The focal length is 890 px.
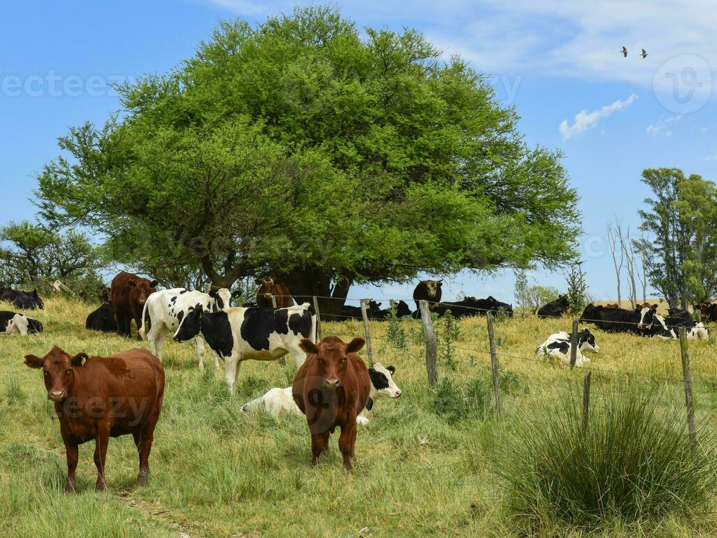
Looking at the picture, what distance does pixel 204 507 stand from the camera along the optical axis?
939 centimetres

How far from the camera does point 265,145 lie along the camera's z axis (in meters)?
30.1

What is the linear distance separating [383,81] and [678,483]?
30.0 meters

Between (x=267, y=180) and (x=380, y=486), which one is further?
(x=267, y=180)

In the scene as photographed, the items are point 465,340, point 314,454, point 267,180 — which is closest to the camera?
point 314,454

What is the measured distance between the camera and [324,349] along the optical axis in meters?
10.3

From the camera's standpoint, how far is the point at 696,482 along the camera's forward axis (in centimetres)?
806

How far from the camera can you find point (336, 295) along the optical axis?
4138 cm

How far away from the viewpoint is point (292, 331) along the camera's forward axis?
613 inches

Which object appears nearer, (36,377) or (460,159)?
(36,377)

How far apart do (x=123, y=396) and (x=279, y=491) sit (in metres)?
2.19

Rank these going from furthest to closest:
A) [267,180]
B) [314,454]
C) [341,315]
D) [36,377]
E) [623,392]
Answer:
1. [341,315]
2. [267,180]
3. [36,377]
4. [314,454]
5. [623,392]

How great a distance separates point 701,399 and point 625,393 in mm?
8754

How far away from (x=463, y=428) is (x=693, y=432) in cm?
426

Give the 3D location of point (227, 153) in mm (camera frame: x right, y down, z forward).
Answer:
(-4052, -3585, 27579)

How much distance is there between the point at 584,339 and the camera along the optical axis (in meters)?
21.7

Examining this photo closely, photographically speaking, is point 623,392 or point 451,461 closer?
point 623,392

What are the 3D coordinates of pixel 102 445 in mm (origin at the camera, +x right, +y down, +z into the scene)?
(-2880, 1984, 9992)

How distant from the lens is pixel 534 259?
40824 mm

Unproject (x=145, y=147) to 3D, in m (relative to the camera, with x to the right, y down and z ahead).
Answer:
(-6.93, -3.93, 28.84)

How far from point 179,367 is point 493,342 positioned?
8282 mm

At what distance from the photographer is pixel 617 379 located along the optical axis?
9.28 meters

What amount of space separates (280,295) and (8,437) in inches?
459
